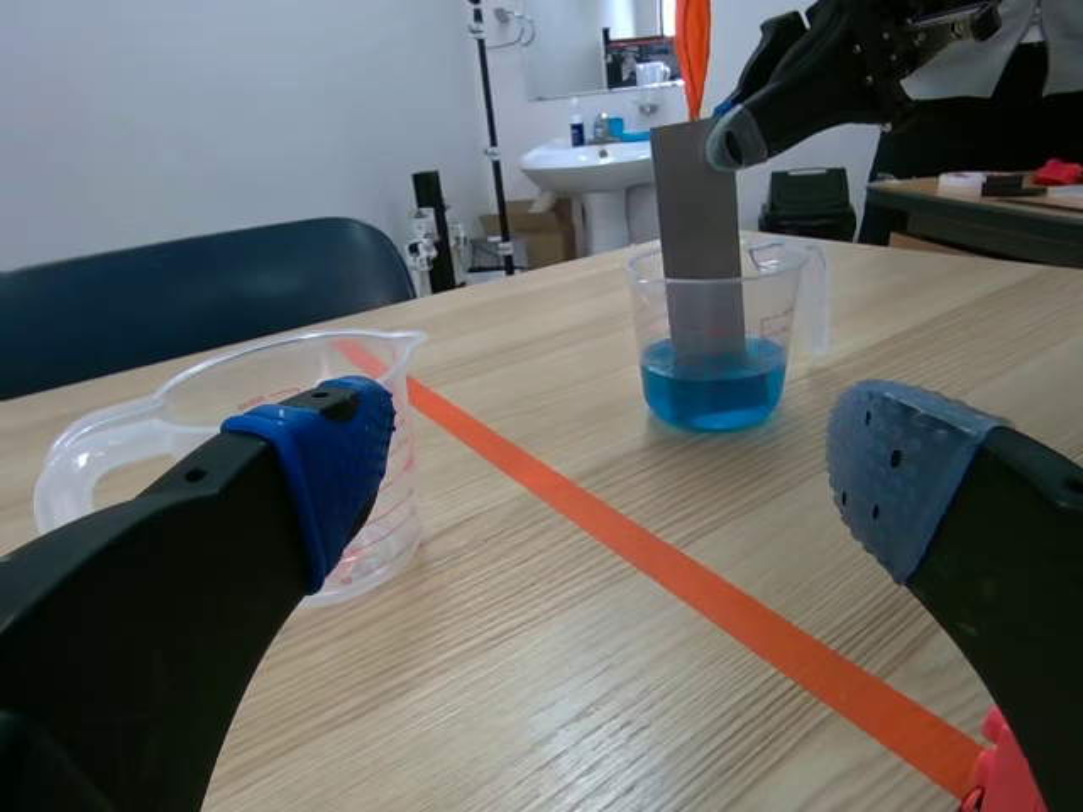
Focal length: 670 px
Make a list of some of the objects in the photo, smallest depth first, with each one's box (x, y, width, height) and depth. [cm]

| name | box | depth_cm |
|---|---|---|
| orange tape strip | [410, 379, 571, 419] | 17.8 |
| clear plastic measuring cup | [34, 330, 391, 274] | 25.1 |
| clear plastic measuring cup | [629, 240, 200, 191] | 32.9 |
| dark blue chair | [0, 218, 415, 181] | 63.9 |
| cardboard box | [888, 232, 87, 23] | 105.1 |
| black tripod stand | [469, 0, 45, 276] | 191.2 |
| white pedestal sink | [520, 140, 133, 115] | 247.9 |
| soap bottle | [570, 96, 15, 51] | 267.8 |
| wall mirror | [521, 0, 159, 100] | 267.9 |
| cardboard box | [481, 198, 96, 71] | 275.1 |

